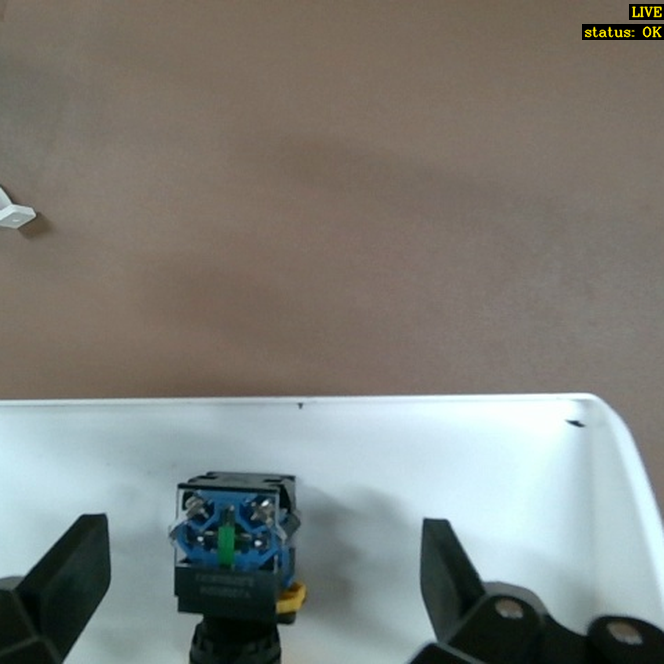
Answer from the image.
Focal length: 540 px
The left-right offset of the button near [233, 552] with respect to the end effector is 0.5 inches left.
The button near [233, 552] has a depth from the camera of 6.6 inches.
